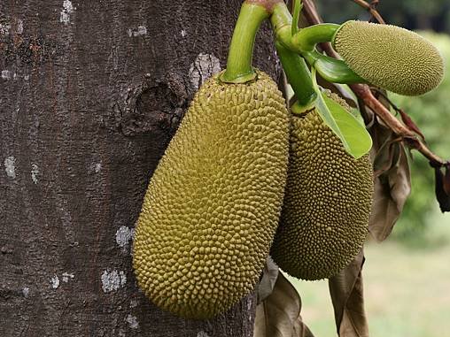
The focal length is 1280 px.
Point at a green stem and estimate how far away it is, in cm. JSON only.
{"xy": [298, 79], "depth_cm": 161.7}
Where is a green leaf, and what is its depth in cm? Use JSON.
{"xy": [343, 124], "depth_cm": 154.4}
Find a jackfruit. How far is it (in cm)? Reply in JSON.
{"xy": [214, 199], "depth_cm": 147.4}
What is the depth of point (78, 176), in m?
1.591
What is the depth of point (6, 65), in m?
1.595
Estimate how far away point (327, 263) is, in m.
1.610
